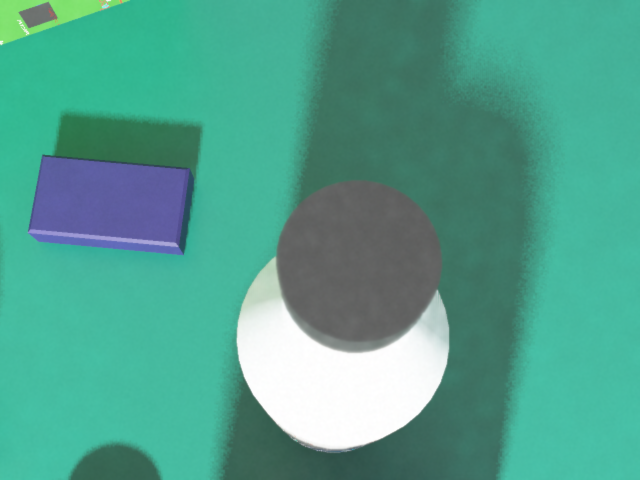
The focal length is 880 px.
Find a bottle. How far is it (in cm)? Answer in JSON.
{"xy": [352, 308], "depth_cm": 15.7}
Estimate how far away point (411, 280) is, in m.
0.16
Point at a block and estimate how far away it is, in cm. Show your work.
Pixel: (112, 204)
Endpoints: (34, 197), (189, 212)
Apparent span = √((189 - 34)² + (212 - 197)²) = 156 px
Physical span ≈ 6.7 cm
Distance from the camera = focal length × physical span / apparent span = 880 × 6.7 / 156 = 37.8 cm
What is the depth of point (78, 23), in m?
0.42
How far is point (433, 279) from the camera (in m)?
0.16
